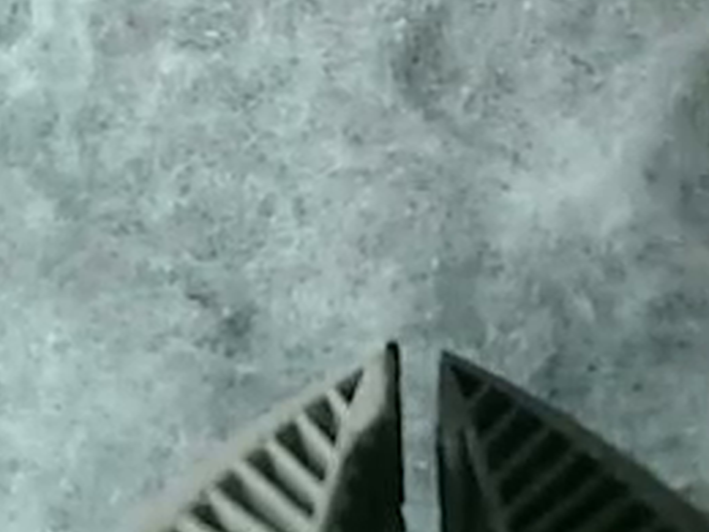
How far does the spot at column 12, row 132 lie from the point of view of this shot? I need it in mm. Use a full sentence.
The estimated depth of the spot at column 12, row 132 from the camera is 168 mm.
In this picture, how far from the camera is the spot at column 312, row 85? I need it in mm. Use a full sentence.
The camera sees the spot at column 312, row 85 at a depth of 161 mm.
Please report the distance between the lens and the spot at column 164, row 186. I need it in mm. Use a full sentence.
The z-distance from the camera to the spot at column 164, row 186 is 162 mm.
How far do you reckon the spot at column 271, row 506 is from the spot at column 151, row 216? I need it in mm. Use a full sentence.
The spot at column 271, row 506 and the spot at column 151, row 216 sit about 61 mm from each other.
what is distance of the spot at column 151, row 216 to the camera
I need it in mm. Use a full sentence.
In camera coordinates, the spot at column 151, row 216 has a depth of 162 mm.
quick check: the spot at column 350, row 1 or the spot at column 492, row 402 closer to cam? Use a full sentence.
Measured from the camera, the closer of the spot at column 350, row 1 and the spot at column 492, row 402 is the spot at column 492, row 402.
